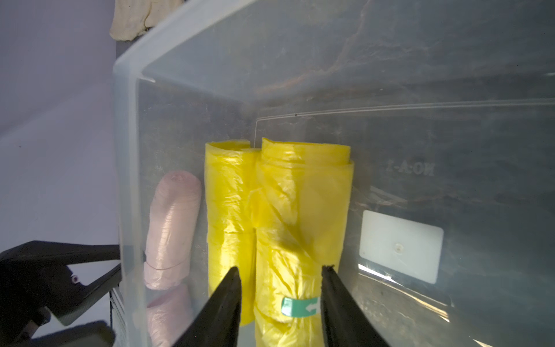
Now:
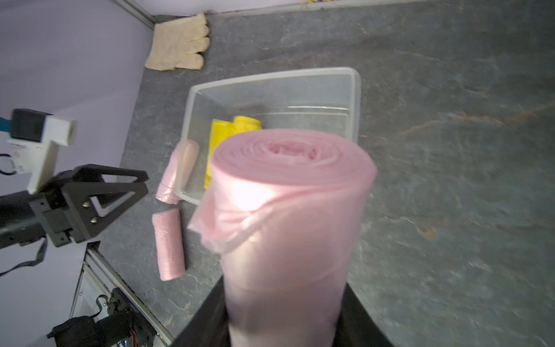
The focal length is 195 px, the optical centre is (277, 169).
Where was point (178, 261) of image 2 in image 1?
out of view
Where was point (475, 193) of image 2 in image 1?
out of view
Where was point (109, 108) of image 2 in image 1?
[81, 114]
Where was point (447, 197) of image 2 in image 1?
out of view
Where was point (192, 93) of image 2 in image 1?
[128, 81]
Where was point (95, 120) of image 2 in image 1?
[67, 135]
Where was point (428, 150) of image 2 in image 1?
out of view
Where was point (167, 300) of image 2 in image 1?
out of view
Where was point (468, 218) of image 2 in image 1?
out of view
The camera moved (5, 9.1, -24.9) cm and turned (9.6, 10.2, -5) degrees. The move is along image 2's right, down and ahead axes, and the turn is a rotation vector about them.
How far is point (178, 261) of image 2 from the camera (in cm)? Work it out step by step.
Same point in image 1: out of view, so can't triangulate
Depth ~ 42.2 cm
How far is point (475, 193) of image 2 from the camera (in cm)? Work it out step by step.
Same point in image 1: out of view, so can't triangulate
Depth ~ 24.0 cm
